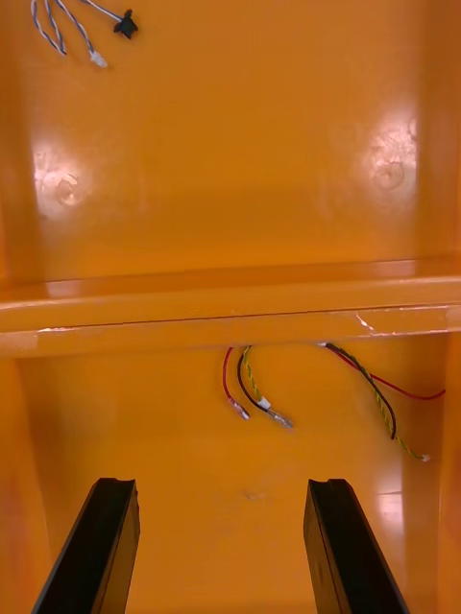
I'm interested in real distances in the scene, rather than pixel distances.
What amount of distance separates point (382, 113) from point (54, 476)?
13.34 inches

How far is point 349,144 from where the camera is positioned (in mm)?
243

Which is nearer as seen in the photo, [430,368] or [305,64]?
[305,64]

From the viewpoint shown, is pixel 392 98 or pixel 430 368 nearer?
pixel 392 98

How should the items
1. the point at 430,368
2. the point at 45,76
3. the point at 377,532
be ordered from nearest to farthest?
the point at 45,76
the point at 430,368
the point at 377,532

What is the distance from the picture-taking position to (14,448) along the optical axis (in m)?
0.26

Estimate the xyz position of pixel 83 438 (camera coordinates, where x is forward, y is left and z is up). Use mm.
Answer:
(274, 101, -96)

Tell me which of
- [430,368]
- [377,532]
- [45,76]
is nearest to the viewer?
[45,76]

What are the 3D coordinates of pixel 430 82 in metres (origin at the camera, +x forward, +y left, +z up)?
(0.237, -0.132, 0.142)

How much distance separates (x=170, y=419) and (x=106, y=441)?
50 mm

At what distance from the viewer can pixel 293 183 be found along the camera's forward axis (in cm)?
24.6

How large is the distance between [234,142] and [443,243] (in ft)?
0.51

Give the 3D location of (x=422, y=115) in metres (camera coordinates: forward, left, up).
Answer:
(0.240, -0.128, 0.123)

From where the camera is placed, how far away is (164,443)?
27.5 cm

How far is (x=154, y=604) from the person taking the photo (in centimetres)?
29.7

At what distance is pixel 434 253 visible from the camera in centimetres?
25.5

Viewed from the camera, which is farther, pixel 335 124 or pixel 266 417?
pixel 266 417

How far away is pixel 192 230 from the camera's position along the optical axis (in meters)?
0.25

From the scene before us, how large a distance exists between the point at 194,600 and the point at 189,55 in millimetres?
393

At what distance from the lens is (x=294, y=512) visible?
0.933 ft

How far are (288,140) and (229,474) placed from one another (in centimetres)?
23.6

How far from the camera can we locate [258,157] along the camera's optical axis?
24.3 cm

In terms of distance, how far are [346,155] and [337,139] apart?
12 mm
